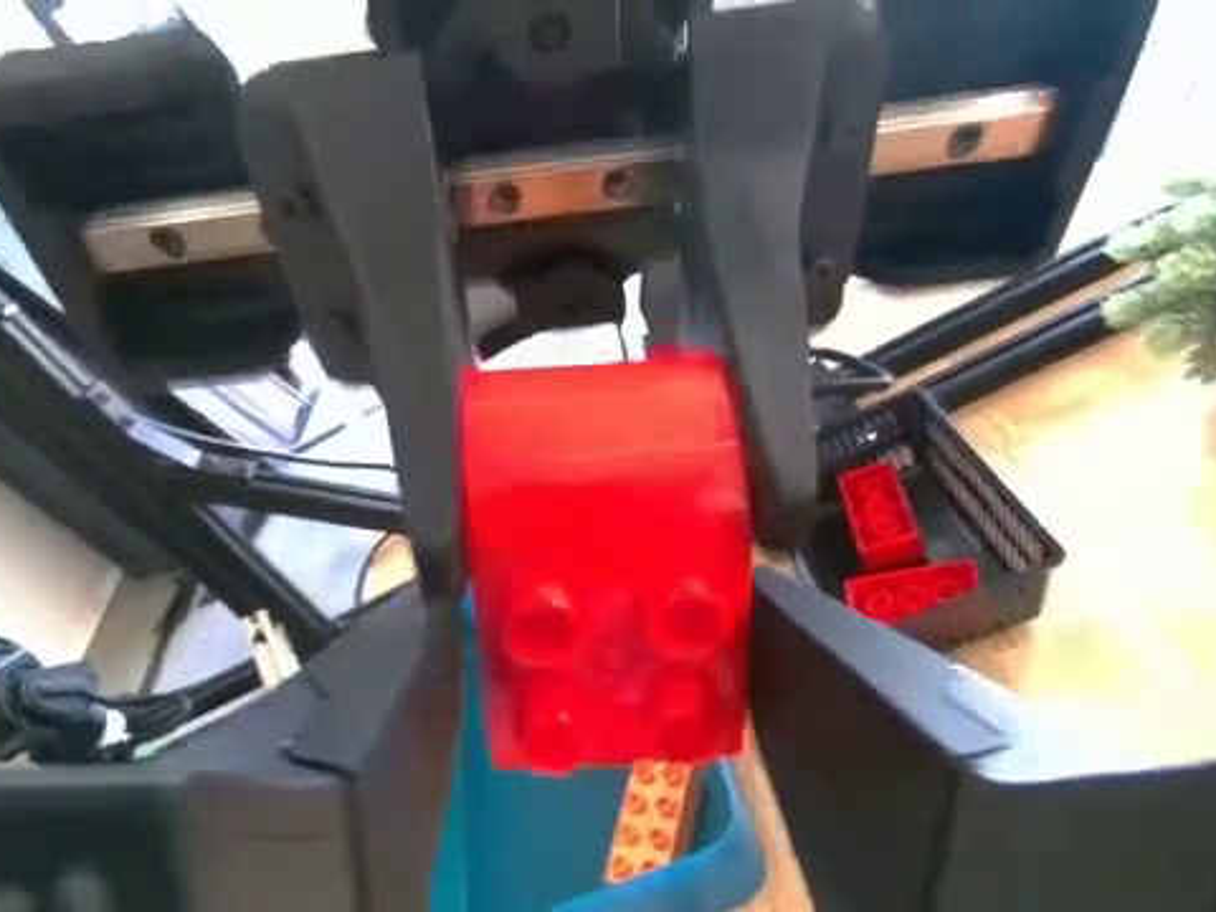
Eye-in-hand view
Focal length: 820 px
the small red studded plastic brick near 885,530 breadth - 3.7 centimeters
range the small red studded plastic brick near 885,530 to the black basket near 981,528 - 4.9 centimeters
